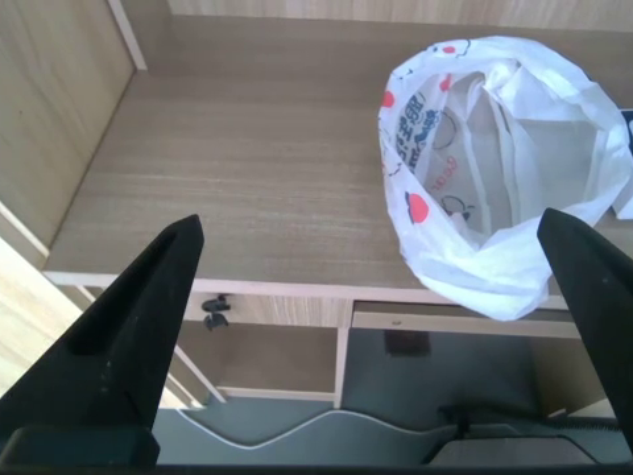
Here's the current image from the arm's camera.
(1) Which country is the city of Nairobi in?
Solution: Kenya
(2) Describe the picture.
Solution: An open white plastic bag with red and blue prints sits on a wooden desk, with black gripper fingers at either side and a drawer and shelf below.
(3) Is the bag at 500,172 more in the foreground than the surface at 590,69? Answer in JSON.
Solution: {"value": true}
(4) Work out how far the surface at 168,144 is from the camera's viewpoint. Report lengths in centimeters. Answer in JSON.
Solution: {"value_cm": 52.6}
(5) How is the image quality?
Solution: Slightly soft, with adequate light
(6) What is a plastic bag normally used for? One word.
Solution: Carrying
